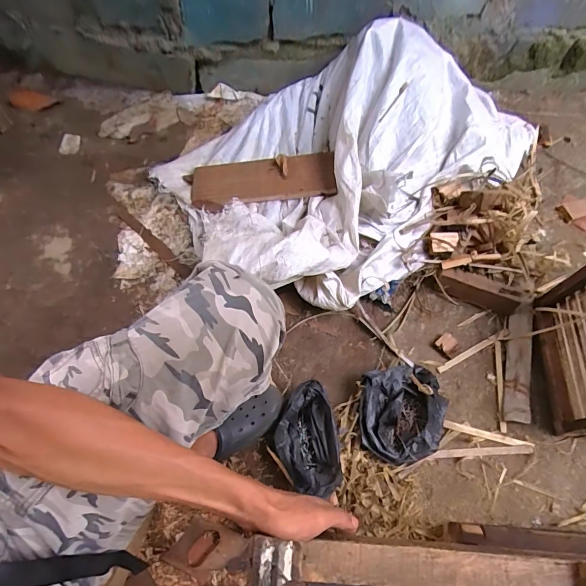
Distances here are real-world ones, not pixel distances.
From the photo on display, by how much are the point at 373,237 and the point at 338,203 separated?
12.6 centimetres

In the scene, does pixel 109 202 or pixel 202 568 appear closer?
pixel 202 568

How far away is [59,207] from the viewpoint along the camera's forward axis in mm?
1089

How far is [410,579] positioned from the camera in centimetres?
34.7

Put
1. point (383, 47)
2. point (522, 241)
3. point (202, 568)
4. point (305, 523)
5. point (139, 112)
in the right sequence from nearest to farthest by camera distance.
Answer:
point (305, 523) → point (202, 568) → point (522, 241) → point (383, 47) → point (139, 112)

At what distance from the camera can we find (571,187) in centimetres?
108.3

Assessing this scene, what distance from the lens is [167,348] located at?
1.224 ft

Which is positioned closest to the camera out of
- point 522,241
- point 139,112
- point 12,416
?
point 12,416

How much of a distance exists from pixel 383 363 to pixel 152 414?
1.901 feet

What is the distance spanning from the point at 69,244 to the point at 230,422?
637 millimetres

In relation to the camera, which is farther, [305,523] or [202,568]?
[202,568]

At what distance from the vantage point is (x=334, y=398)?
81.2 centimetres

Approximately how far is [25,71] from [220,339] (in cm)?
132.0

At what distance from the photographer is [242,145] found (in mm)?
1095

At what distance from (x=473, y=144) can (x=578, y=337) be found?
1.730 ft

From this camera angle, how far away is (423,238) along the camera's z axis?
0.96 meters

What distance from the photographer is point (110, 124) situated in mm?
1188

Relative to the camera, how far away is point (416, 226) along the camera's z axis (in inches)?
38.23

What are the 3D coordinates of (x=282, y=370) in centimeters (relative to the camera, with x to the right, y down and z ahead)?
(-2.4, 17.7, 82.6)

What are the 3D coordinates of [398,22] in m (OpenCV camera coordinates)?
(0.259, -0.657, 1.052)

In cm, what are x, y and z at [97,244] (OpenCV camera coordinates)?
(-51.5, -11.8, 100.6)

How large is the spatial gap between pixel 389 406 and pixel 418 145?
65.1cm

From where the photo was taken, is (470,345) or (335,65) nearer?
(470,345)
